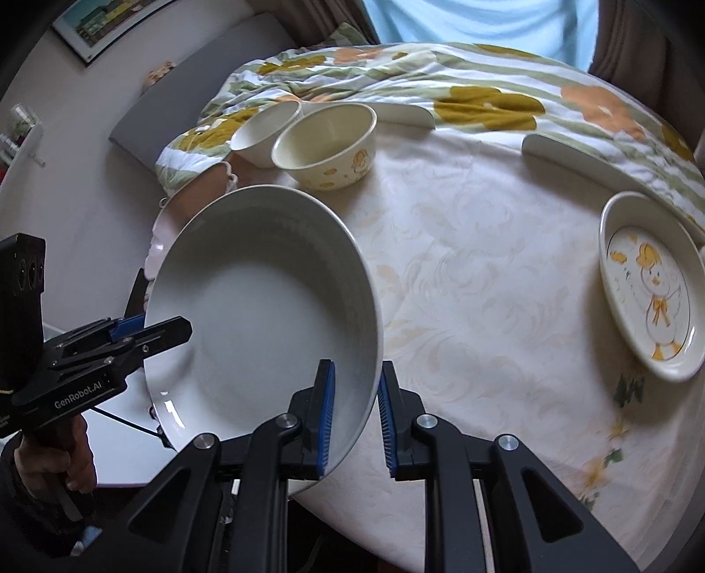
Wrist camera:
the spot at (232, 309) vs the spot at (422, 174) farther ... spot at (422, 174)
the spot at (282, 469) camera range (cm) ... 6.3
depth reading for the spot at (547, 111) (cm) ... 42.8
